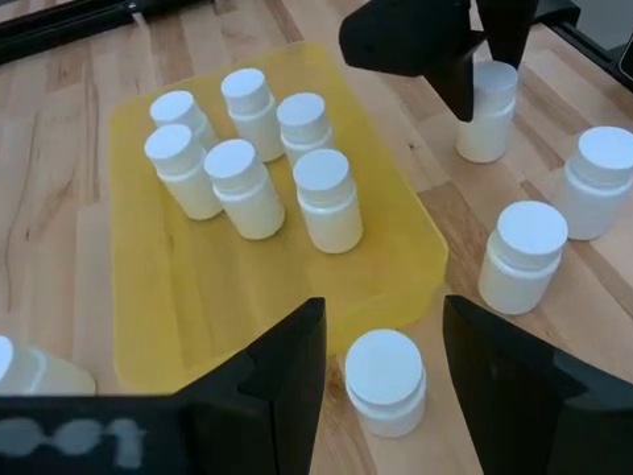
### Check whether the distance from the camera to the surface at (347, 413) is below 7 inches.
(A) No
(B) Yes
A

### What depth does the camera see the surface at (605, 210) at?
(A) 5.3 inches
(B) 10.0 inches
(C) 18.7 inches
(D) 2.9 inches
B

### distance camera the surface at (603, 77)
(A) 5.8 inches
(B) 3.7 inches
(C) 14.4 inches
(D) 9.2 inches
C

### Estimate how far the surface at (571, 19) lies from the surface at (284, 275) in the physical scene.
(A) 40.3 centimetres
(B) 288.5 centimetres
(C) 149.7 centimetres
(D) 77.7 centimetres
A

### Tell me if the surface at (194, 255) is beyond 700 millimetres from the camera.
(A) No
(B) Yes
A

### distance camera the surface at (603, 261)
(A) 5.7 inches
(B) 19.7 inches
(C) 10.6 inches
C

